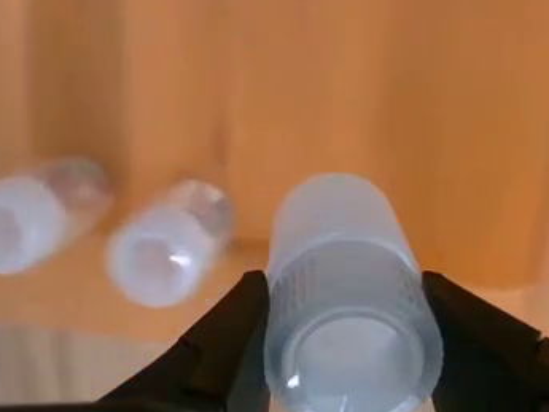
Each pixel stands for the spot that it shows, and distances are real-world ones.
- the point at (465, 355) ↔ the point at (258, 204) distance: 160 millimeters
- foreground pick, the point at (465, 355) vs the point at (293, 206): the point at (465, 355)
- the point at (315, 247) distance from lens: 104 millimeters
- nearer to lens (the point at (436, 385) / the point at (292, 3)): the point at (436, 385)
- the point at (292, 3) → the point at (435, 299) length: 155 millimeters
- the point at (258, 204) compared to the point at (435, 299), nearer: the point at (435, 299)
